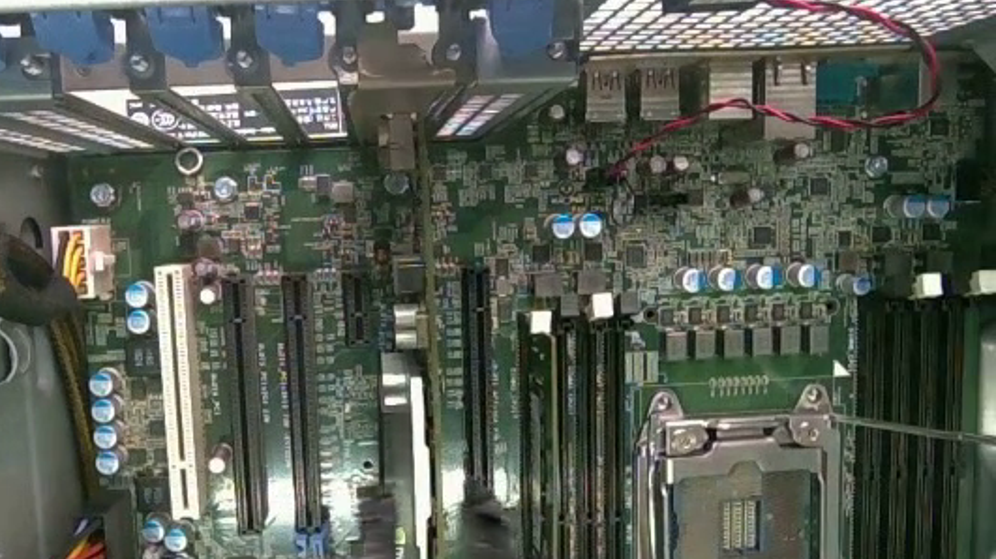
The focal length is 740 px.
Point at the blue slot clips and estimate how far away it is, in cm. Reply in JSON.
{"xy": [181, 32], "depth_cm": 13.1}
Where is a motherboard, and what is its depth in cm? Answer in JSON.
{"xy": [696, 209], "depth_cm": 25.9}
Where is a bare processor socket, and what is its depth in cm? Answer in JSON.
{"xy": [741, 518], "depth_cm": 26.8}
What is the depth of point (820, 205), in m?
0.26
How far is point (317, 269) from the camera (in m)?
0.26
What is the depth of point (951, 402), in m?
0.27
